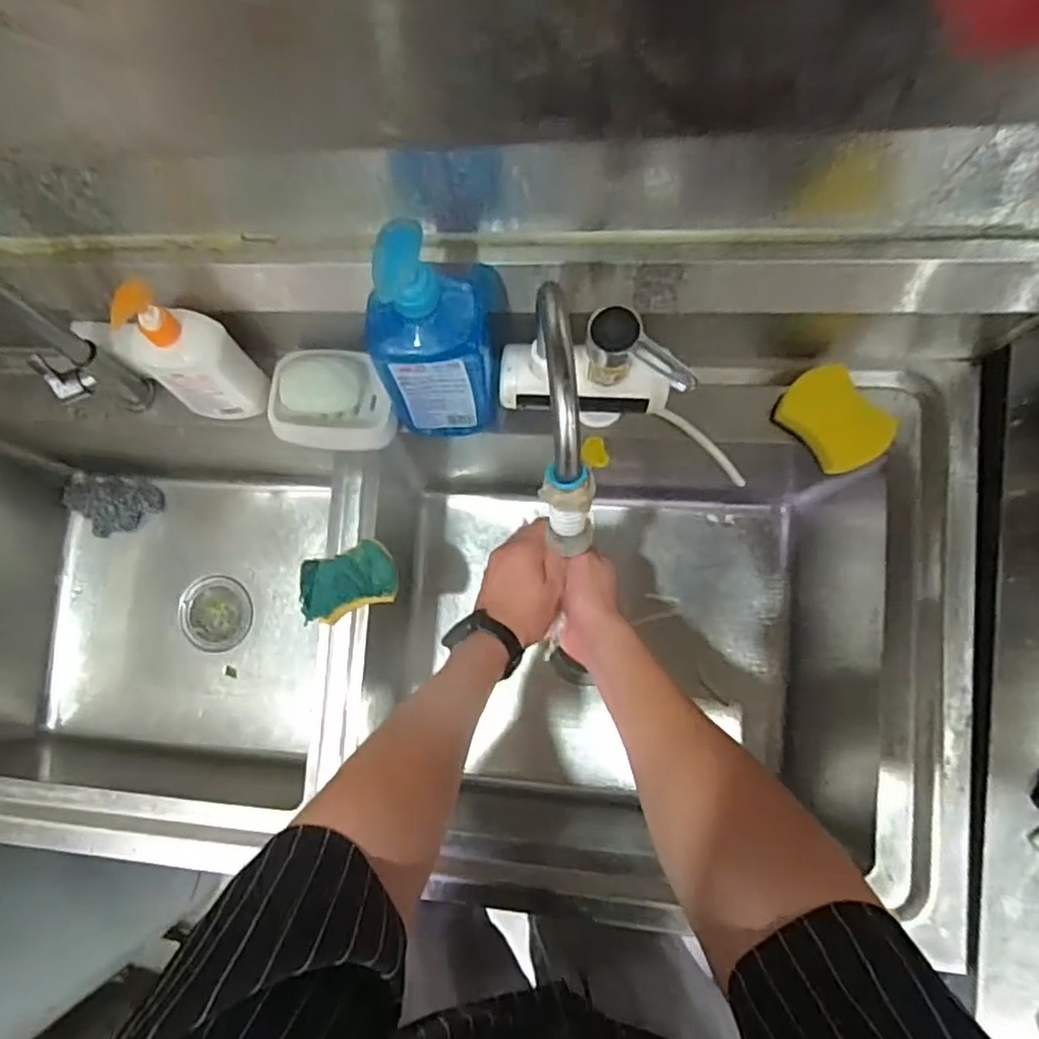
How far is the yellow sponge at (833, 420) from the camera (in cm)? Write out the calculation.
Endpoints: (793, 381), (876, 462)
Real span ~ 10.8 cm
Apparent span = sqrt((876 - 793)**2 + (462 - 381)**2) = 116 px
Focal length ~ 650 px
Depth = focal length * real span / apparent span = 650 * 10.8 / 116 = 60.5 cm
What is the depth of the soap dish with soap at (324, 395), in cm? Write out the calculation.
Endpoints: (266, 416), (396, 416)
Real span ~ 13.3 cm
Apparent span = 396 - 266 = 130 px
Depth = focal length * real span / apparent span = 650 * 13.3 / 130 = 66.5 cm
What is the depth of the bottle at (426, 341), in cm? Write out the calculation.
Endpoints: (419, 225), (404, 430)
Real span ~ 17.5 cm
Apparent span = sqrt((419 - 404)**2 + (430 - 225)**2) = 206 px
Depth = focal length * real span / apparent span = 650 * 17.5 / 206 = 55.2 cm
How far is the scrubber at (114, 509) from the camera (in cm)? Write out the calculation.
Endpoints: (63, 497), (165, 507)
Real span ~ 15.7 cm
Apparent span = sqrt((165 - 63)**2 + (507 - 497)**2) = 102 px
Depth = focal length * real span / apparent span = 650 * 15.7 / 102 = 100.0 cm
